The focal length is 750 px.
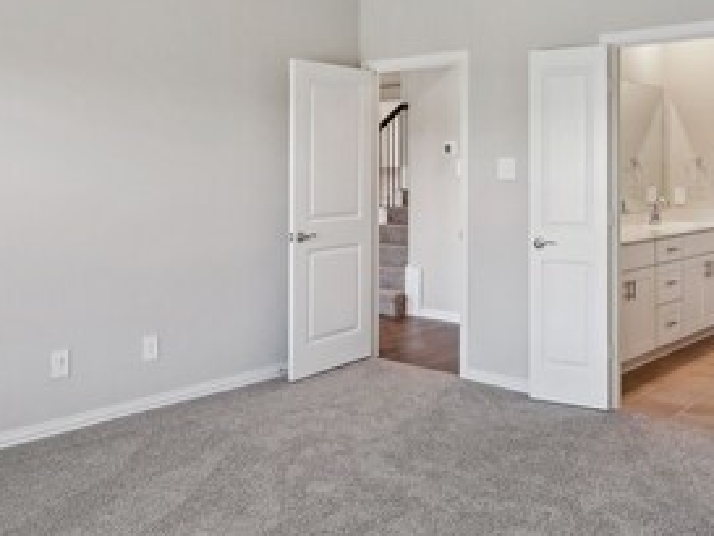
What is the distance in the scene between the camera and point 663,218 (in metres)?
6.15

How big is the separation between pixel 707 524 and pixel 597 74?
2.35m

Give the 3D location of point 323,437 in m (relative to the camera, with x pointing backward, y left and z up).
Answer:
(-3.89, 0.16, -0.84)

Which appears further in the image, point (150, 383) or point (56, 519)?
point (150, 383)

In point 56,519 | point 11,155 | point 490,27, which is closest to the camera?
point 56,519

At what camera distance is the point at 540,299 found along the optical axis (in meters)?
4.40

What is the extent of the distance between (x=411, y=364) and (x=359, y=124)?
5.61ft

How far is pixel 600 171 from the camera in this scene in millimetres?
4077

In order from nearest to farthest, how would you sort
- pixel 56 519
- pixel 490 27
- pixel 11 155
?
pixel 56 519, pixel 11 155, pixel 490 27

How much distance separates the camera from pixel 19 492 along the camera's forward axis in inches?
132

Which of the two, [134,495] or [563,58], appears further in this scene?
[563,58]

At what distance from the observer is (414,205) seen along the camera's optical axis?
23.1 feet

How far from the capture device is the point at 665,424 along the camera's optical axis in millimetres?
3961

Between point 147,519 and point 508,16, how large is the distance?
11.0 ft

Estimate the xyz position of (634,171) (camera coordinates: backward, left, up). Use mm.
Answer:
(-5887, -2240, 791)

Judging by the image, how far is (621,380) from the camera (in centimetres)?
471

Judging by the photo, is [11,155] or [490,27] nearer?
[11,155]

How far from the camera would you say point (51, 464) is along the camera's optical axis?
366 centimetres

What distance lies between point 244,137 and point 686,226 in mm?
3322

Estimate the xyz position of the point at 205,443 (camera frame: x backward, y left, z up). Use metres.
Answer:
(-3.86, 0.74, -0.85)

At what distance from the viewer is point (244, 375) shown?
484 cm

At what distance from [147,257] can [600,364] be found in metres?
2.61

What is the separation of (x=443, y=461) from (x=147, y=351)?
182 cm
